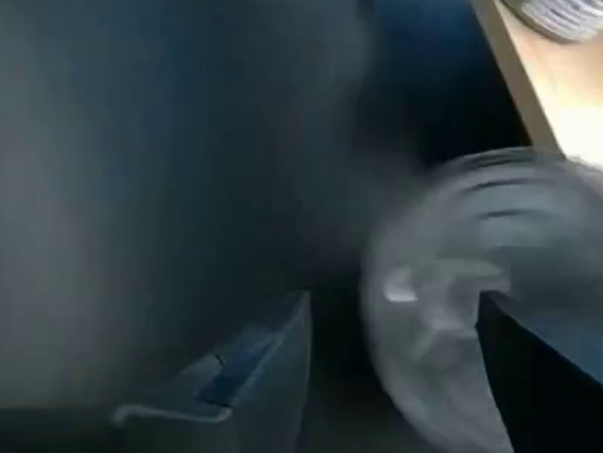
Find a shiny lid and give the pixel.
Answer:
[522, 294]

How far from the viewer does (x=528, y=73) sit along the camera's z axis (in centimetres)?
18.9

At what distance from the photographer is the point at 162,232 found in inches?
6.31

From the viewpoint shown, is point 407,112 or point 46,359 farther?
point 407,112

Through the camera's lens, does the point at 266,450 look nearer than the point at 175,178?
Yes

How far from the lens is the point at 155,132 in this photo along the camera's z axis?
0.171 meters

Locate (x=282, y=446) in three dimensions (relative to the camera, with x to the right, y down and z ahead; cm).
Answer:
(-0.3, 3.7, 8.0)

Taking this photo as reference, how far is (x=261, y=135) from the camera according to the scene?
185mm

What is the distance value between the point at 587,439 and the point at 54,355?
133 millimetres

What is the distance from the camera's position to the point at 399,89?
0.722 ft

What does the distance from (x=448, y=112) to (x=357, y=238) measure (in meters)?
0.090

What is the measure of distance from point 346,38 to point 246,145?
7.9cm

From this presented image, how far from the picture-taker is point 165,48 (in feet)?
0.601

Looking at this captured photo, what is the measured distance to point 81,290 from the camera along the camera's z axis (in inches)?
5.77

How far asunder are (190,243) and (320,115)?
0.256 feet

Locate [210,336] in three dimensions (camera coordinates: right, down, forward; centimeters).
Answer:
(-2.8, 3.5, 15.4)

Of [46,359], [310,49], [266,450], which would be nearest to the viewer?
[266,450]

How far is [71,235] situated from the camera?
151 millimetres
